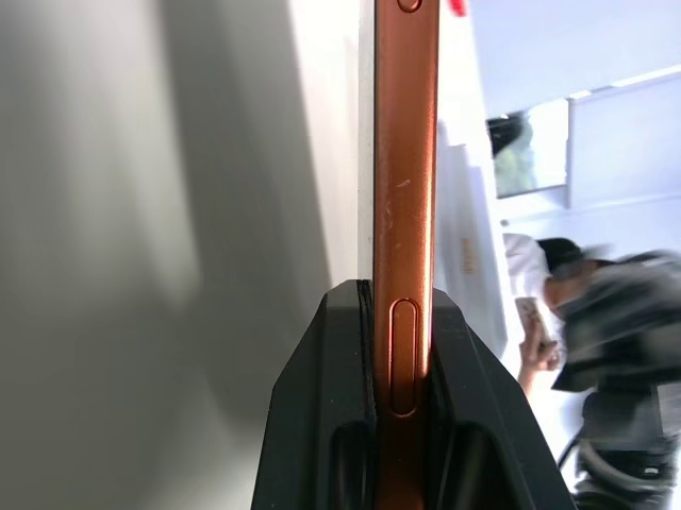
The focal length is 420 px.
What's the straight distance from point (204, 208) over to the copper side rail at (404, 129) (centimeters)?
Approximately 6.1 cm
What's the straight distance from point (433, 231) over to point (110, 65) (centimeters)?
Approximately 7.8 cm
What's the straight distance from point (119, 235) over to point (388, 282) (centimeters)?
Approximately 5.8 cm
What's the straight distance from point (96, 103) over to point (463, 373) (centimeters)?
Approximately 8.9 cm
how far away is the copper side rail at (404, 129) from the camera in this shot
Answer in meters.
Approximately 0.069 m
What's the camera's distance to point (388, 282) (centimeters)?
Approximately 6.6 cm
